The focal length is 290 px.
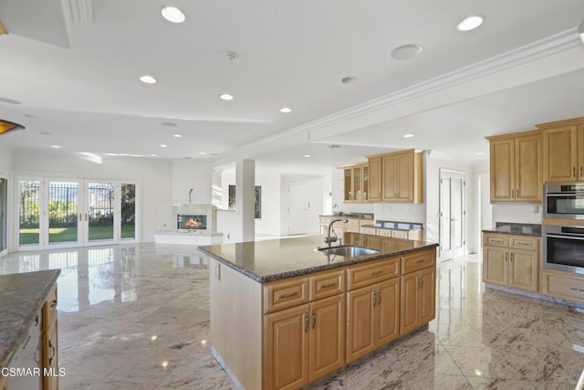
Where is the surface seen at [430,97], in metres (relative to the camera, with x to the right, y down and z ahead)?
(1.36, -0.96, 2.89)

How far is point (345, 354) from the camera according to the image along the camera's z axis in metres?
2.25

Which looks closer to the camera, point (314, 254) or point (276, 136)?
point (314, 254)

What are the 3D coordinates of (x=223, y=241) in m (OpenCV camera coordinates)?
(-2.00, 1.35, 8.55)

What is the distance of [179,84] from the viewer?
3061 millimetres

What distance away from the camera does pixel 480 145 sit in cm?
527

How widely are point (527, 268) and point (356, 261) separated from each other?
134 inches

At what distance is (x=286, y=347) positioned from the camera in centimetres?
192

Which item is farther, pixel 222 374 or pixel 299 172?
pixel 299 172

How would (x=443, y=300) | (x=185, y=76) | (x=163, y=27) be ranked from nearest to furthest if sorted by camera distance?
(x=163, y=27)
(x=185, y=76)
(x=443, y=300)

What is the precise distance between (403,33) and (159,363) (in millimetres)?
3195

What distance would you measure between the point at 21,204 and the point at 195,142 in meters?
5.24

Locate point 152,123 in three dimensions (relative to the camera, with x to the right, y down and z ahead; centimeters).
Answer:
(-217, -111, 459)

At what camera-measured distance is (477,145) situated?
527 centimetres

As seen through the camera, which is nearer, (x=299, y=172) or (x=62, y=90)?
(x=62, y=90)

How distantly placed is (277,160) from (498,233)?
4618 mm

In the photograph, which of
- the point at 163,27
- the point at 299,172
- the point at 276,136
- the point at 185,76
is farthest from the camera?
the point at 299,172

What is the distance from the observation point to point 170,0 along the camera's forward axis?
1.74 metres

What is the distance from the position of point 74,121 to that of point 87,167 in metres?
4.39

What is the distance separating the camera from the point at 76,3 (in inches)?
67.1

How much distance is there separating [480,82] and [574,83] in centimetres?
77

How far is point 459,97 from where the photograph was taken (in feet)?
8.82

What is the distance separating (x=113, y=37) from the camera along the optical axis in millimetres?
2158
